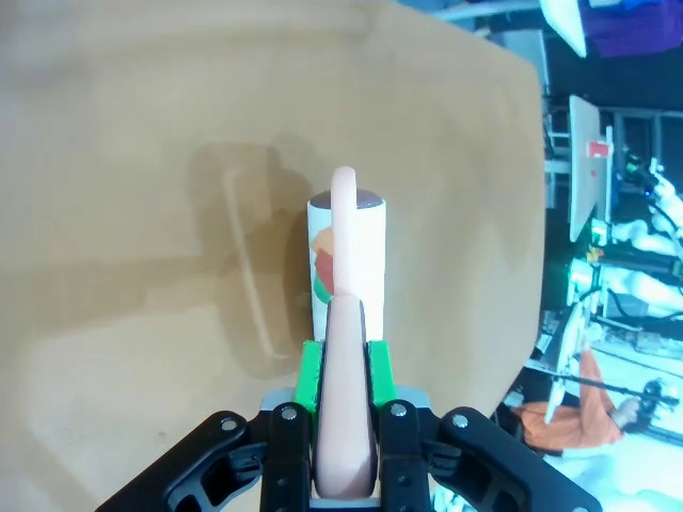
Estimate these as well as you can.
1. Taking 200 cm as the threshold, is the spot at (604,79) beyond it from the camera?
Yes.
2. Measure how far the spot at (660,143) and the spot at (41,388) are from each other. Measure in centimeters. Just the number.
475.3
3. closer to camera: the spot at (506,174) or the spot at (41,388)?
spot at (41,388)
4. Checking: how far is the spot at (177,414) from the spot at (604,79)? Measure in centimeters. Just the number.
466.6
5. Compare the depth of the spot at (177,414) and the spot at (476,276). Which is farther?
spot at (476,276)
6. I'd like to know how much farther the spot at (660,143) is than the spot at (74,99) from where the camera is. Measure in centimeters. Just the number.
285.6
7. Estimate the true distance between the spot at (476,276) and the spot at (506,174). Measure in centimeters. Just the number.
16.4
